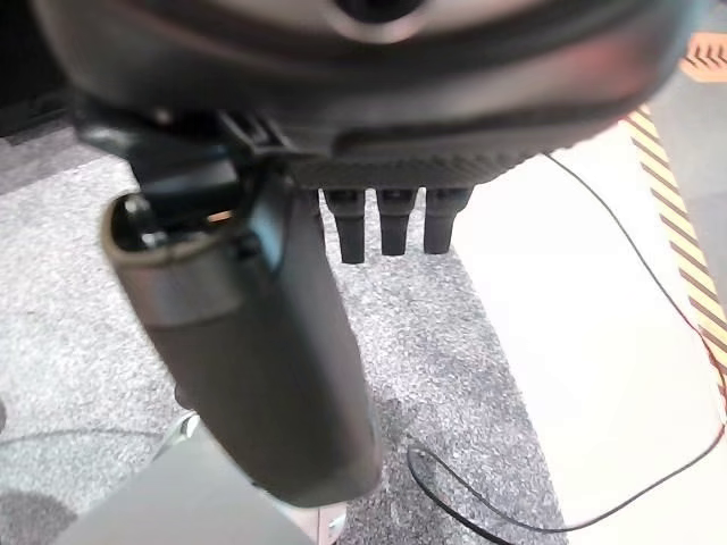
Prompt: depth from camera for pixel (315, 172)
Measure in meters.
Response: 0.071 m

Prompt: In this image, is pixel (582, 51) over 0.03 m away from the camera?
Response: yes

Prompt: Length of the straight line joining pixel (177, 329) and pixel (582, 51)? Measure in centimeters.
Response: 7.6 cm

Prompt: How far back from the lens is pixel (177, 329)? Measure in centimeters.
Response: 6.2 cm

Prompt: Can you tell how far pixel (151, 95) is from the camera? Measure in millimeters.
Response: 49 mm

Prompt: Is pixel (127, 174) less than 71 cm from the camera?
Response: yes

